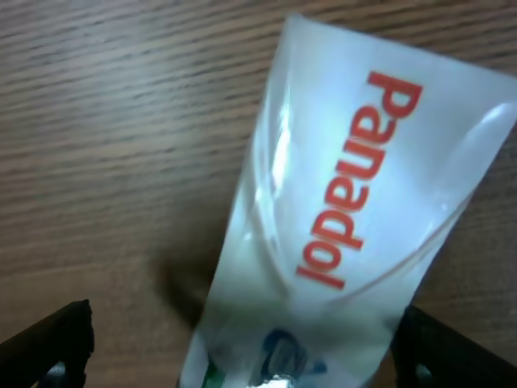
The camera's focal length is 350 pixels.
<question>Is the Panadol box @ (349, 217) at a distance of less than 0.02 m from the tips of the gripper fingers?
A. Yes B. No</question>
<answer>B</answer>
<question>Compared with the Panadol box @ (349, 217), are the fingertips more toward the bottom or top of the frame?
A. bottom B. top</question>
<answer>A</answer>
